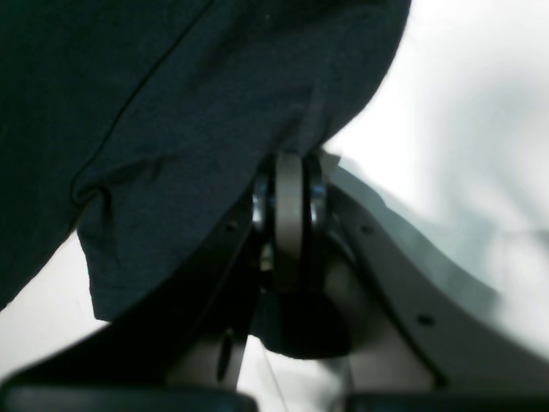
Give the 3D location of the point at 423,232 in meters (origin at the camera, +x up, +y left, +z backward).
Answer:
(-0.009, -0.052, -0.106)

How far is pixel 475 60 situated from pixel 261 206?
8.0 cm

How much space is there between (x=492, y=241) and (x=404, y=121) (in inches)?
1.91

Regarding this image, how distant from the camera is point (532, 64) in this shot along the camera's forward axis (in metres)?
0.085

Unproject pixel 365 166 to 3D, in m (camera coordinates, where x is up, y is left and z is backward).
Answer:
(0.014, -0.033, -0.113)

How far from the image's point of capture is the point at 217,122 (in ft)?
0.473

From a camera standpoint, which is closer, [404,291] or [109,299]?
[404,291]

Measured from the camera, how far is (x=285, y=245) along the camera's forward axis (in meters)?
0.093

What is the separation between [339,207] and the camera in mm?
91

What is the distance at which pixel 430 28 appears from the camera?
9.8cm

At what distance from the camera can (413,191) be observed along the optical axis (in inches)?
4.18

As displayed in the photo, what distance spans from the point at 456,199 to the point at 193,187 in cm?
11.3

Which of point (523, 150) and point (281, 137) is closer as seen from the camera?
point (523, 150)

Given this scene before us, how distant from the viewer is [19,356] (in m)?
0.281

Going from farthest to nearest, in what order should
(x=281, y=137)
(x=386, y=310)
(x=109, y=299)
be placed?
(x=109, y=299), (x=281, y=137), (x=386, y=310)

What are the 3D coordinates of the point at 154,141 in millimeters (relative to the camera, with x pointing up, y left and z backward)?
(32, 60, -162)

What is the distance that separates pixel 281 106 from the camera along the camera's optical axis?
0.416 ft

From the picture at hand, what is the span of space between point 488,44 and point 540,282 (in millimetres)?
75

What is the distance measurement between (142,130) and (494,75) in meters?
0.155

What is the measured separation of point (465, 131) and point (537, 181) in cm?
2.5

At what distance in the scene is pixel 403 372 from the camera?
5.3 centimetres

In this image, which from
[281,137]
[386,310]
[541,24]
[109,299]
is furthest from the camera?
[109,299]

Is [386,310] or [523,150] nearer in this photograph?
[386,310]
